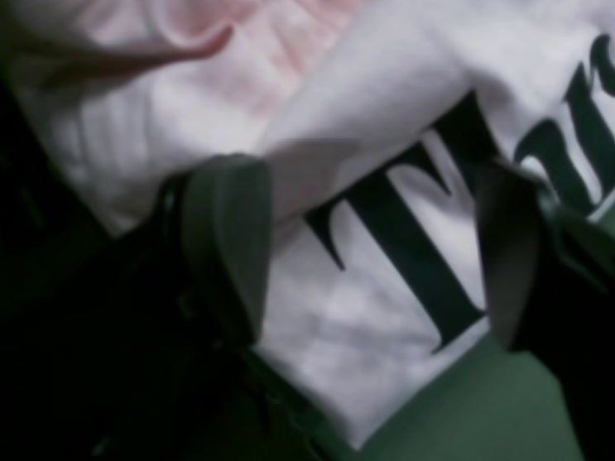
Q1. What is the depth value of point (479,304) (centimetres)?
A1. 16.5

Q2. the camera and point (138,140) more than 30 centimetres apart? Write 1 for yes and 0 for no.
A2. 0

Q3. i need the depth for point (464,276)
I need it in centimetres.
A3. 16.2

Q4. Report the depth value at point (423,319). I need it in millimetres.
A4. 168

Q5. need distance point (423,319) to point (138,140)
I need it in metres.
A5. 0.115

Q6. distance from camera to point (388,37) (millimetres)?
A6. 129

